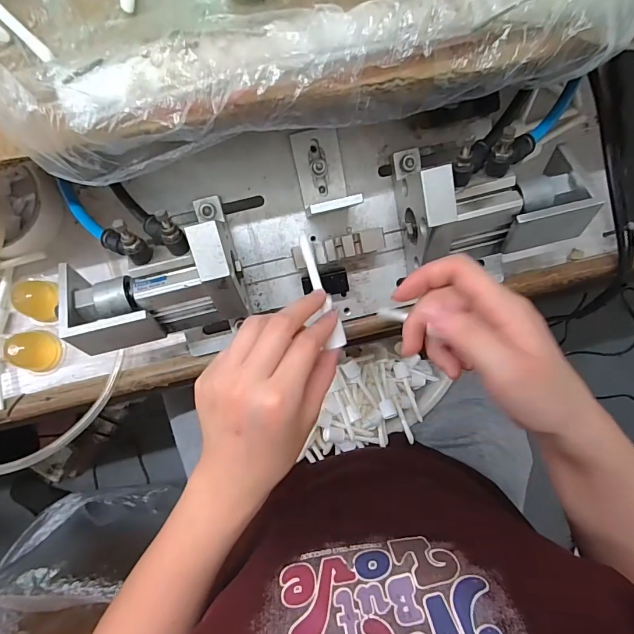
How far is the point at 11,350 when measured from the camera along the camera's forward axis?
332mm

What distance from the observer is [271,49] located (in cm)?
22.3

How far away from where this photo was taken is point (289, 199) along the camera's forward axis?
0.33 metres

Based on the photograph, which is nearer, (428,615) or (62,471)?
(428,615)

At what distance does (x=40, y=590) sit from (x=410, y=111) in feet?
2.62

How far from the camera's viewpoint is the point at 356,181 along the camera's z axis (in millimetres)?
336

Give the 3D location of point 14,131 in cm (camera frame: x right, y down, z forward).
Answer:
(-15.3, -9.1, 21.4)

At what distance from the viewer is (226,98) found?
220 mm

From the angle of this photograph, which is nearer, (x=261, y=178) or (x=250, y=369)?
(x=250, y=369)

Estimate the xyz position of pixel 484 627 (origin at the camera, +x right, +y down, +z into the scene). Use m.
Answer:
(0.081, 0.151, 0.183)

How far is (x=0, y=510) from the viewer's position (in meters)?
1.18

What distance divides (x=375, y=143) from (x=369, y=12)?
0.11 meters

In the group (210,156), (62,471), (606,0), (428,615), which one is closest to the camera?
(428,615)

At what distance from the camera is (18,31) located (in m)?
0.24

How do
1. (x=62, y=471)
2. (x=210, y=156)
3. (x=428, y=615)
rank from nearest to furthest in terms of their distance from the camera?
(x=428, y=615) → (x=210, y=156) → (x=62, y=471)

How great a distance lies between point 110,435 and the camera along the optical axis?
1015mm

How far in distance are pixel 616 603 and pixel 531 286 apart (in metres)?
0.25

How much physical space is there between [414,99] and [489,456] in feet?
1.32

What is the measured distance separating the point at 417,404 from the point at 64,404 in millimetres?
410

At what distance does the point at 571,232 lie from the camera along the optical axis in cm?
30.8

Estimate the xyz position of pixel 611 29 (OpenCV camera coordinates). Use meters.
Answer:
(0.152, -0.146, 0.226)

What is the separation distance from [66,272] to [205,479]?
0.18m

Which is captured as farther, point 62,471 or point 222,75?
point 62,471
